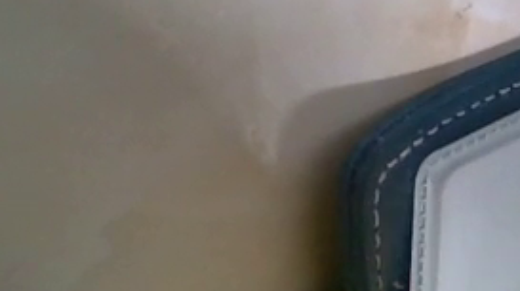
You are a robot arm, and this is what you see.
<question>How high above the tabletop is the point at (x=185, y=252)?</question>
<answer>about 0 mm</answer>
